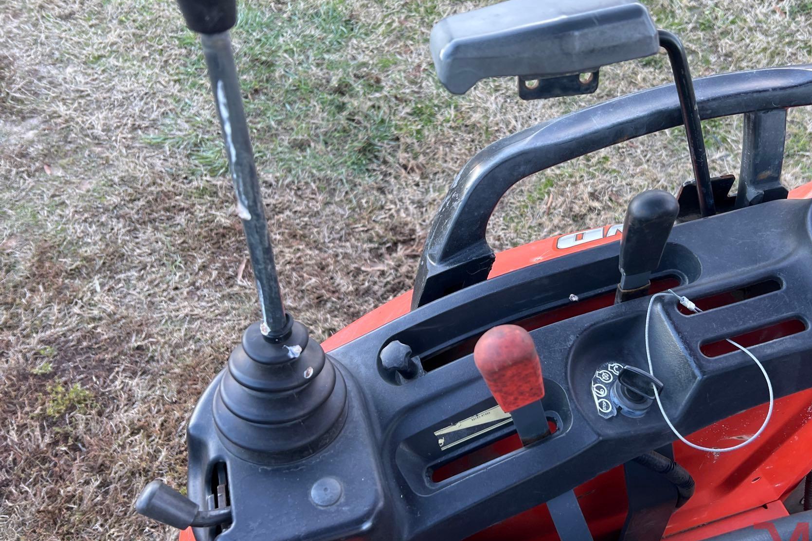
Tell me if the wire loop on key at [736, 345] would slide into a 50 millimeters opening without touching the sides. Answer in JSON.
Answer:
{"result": false}
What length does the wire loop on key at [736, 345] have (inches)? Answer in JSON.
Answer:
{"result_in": 4.8}
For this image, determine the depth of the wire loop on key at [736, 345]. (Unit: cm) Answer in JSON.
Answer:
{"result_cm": 81.0}
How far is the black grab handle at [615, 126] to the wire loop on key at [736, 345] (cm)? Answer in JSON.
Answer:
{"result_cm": 23.1}
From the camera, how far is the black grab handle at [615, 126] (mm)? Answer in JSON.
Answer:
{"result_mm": 959}
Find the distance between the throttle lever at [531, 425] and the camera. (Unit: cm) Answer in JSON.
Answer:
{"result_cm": 79.0}
